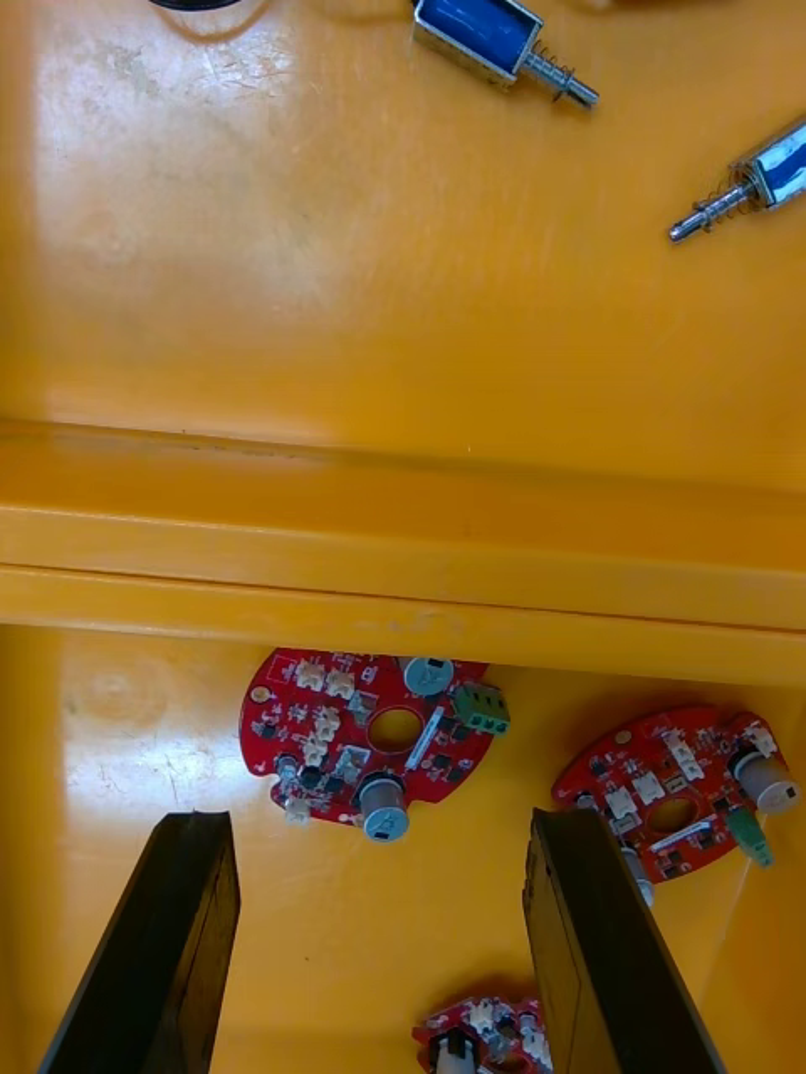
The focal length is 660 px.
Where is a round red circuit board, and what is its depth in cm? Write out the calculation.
Pixel: (306, 714)
Opposite edges: (240, 729), (486, 749)
Size in the image = sqrt((486 - 240)**2 + (749 - 729)**2) = 247 px
Physical size ~ 8.9 cm
Distance from the camera = focal length * physical size / size in the image = 660 * 8.9 / 247 = 23.8 cm
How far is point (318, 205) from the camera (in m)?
0.189
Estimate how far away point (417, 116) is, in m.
0.182
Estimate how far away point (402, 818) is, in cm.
22.9
